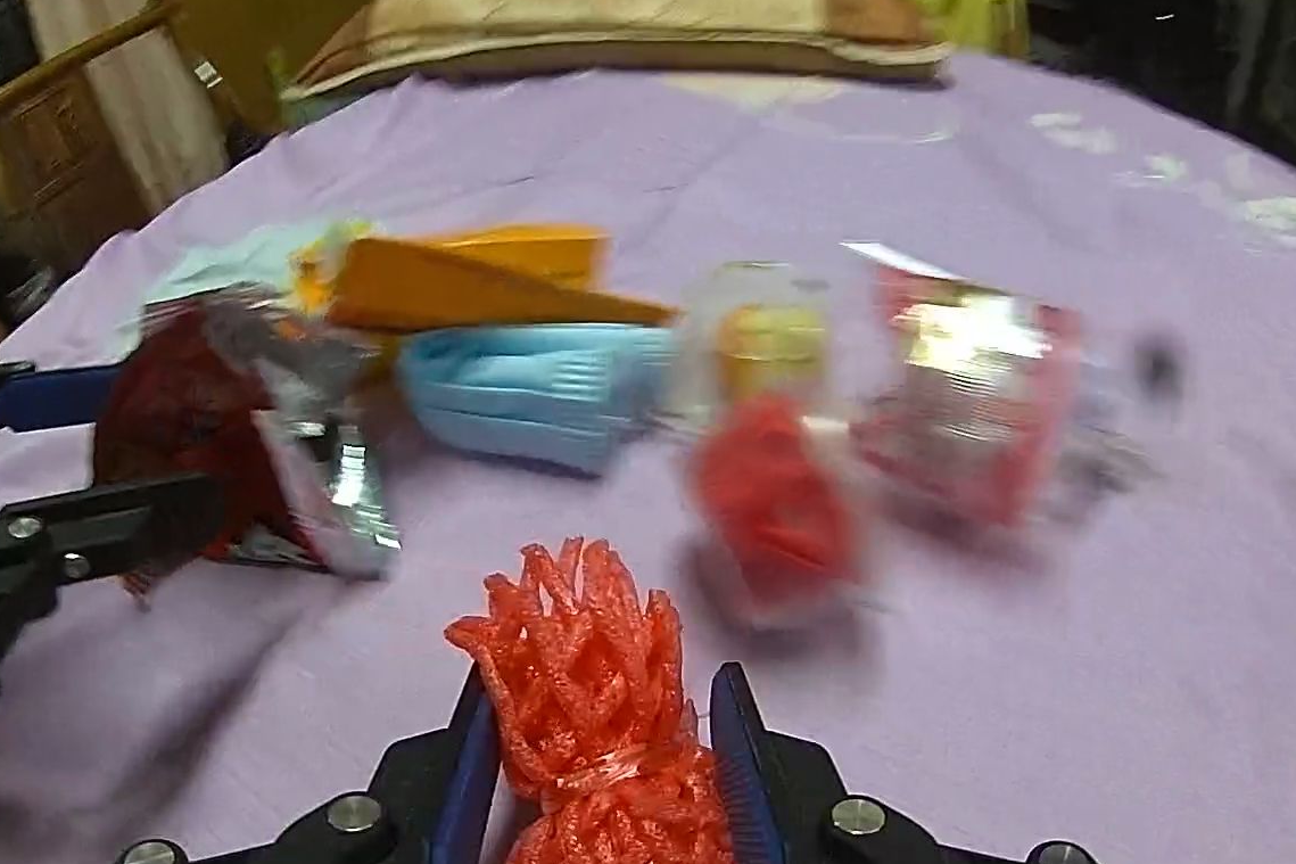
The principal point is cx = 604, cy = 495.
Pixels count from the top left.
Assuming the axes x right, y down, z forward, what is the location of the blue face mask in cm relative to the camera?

(-1.4, -2.9, 18.1)

